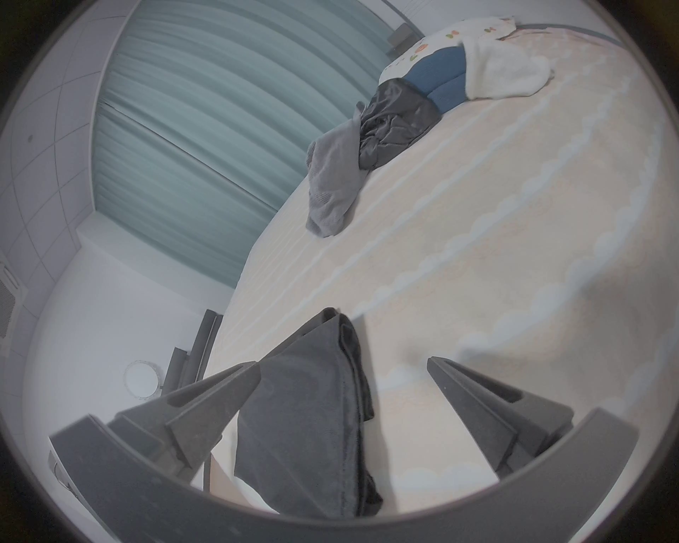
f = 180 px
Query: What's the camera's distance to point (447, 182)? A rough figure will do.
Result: Depth: 17 centimetres.
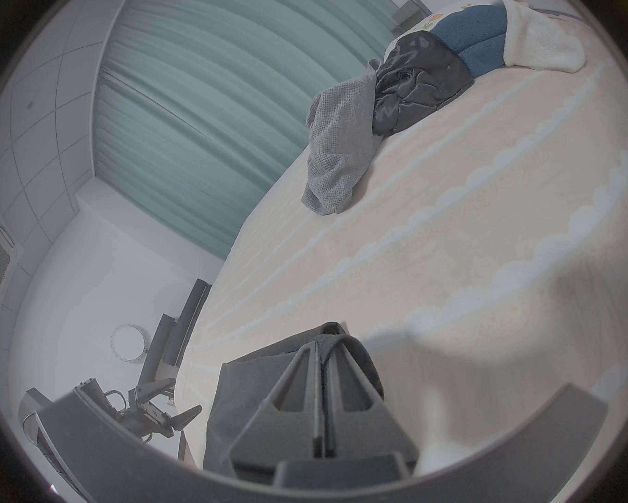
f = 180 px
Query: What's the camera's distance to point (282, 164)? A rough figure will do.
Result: Depth: 140 centimetres.
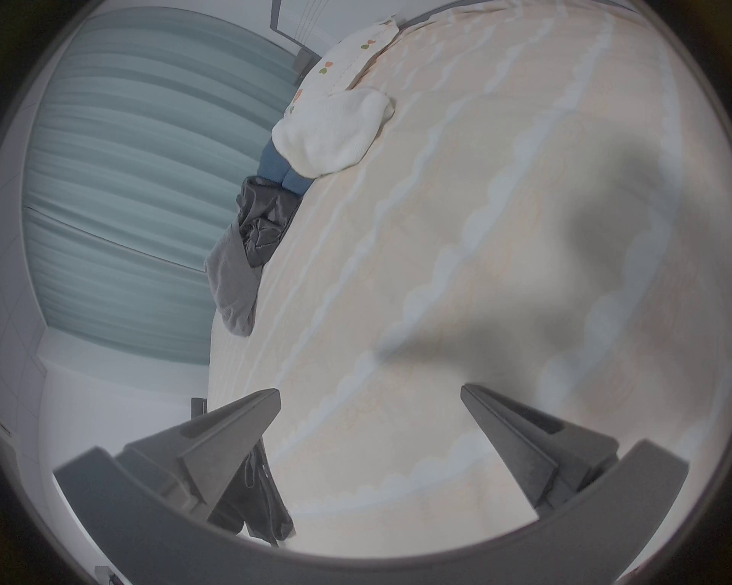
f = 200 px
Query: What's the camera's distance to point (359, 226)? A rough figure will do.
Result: Depth: 18 centimetres.
